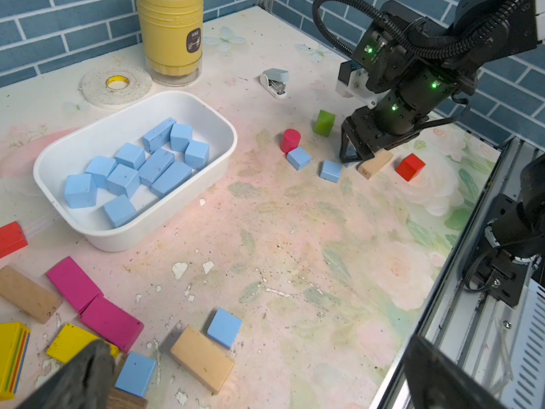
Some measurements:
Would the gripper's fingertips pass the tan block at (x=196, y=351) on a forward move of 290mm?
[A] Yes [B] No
[A]
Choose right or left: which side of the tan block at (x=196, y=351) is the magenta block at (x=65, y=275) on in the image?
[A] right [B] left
[B]
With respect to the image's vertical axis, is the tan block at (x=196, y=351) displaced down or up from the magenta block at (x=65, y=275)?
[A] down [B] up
[A]
